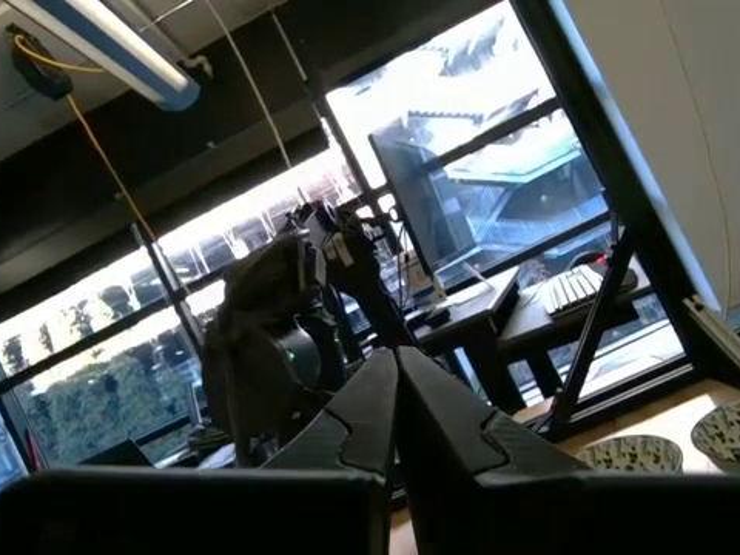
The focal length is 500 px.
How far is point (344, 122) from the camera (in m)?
3.150
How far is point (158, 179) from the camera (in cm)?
304.0
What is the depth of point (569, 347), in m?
1.067
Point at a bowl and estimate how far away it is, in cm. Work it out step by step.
Position in the image: (629, 454)
Endpoints: (578, 454), (680, 454)
Size in the image = 680 - 578 = 102 px
Actual size ~ 10.6 cm
Distance from the camera = focal length * actual size / size in the image = 500 * 10.6 / 102 = 52.0 cm
